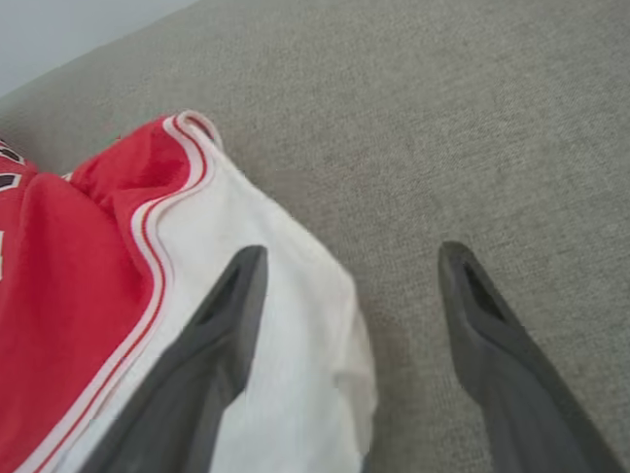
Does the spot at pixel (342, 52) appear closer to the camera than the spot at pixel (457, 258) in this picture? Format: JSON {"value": false}
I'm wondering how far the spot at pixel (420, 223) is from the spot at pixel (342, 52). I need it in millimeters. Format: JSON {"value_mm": 112}
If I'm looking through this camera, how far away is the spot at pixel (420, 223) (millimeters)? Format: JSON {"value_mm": 155}
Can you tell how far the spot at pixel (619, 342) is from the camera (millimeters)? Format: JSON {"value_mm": 112}
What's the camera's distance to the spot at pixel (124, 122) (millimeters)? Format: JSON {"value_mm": 269}
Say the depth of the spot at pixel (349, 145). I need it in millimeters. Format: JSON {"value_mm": 186}
